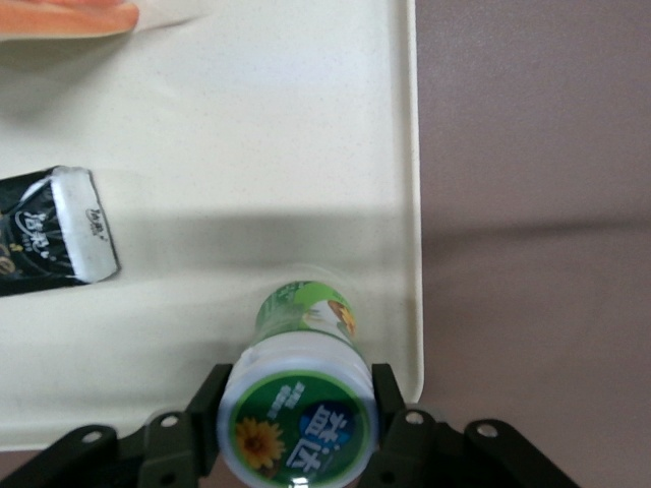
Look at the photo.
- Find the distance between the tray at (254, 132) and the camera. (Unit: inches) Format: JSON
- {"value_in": 7.2}
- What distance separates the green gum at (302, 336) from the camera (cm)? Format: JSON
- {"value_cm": 13.8}
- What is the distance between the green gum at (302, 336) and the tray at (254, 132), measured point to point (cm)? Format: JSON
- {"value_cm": 10.0}
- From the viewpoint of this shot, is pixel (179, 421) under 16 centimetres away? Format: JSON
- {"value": true}
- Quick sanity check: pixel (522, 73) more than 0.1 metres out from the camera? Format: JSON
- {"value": true}
